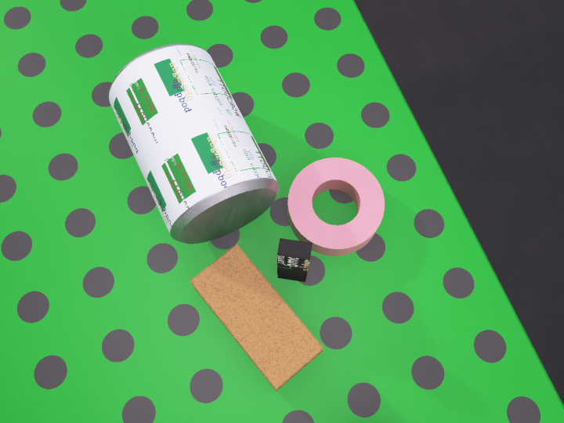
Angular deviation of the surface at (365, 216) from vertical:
90 deg
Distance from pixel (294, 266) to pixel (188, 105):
115 mm
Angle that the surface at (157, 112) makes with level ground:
20 deg
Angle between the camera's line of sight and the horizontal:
72 deg
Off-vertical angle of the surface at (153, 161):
42 deg
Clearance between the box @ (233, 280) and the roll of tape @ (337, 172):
37 mm
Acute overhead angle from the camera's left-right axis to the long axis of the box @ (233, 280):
50 deg
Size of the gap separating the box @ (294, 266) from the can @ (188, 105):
33 mm
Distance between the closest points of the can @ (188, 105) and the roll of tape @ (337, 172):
9 mm
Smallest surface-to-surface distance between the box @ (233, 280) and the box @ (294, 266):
10 mm
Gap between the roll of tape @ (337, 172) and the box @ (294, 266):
12 mm
